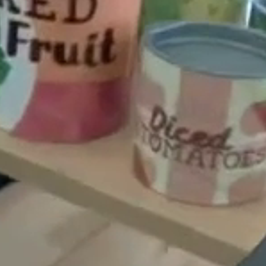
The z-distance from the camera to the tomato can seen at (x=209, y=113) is 21.8 cm.
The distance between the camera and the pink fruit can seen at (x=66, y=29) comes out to 24.8 cm.
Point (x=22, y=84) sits 26.3 cm from the camera.
